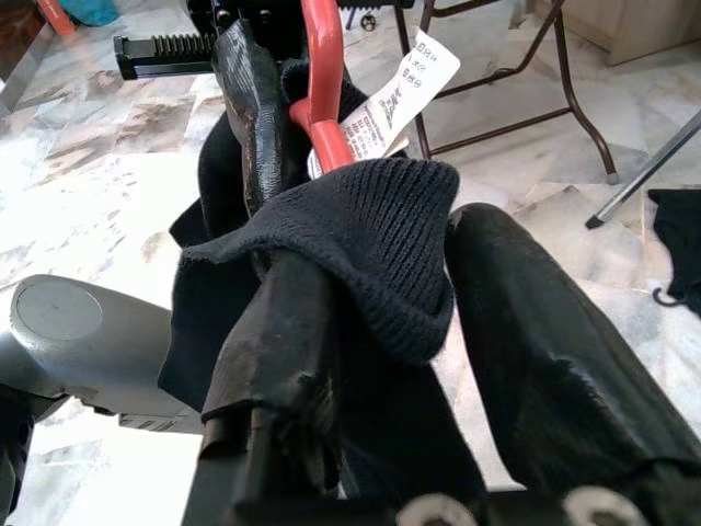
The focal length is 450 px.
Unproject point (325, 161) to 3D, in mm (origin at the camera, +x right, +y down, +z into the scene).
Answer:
(-6, -24, 110)

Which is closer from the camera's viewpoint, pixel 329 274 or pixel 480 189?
pixel 329 274

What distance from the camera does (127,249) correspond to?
4.216 ft

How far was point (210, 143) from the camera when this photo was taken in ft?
0.553

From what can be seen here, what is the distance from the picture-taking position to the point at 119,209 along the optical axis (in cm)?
141.4

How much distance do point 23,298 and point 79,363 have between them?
5.2cm

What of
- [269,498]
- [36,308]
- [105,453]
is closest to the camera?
[269,498]

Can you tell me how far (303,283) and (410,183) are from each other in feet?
0.094

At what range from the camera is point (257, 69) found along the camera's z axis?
0.390 feet

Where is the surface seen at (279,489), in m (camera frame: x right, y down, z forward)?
(-0.010, 0.034, 0.066)

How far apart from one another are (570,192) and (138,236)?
118.3 centimetres

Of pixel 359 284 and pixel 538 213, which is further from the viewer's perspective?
pixel 538 213

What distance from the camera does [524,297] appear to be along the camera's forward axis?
0.065 m

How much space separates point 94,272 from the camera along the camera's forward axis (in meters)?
1.249

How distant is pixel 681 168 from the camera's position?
1.088 meters

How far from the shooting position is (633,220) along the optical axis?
101.8cm

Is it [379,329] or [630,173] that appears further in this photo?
[630,173]

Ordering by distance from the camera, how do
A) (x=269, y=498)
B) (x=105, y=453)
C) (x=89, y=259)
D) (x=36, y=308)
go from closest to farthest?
(x=269, y=498) → (x=36, y=308) → (x=105, y=453) → (x=89, y=259)

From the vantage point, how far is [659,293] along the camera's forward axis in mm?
910

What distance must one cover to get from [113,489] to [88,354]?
802 millimetres

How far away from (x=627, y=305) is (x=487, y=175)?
46.4 cm

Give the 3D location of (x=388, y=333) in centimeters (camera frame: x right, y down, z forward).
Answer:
(0.6, 1.2, 7.0)
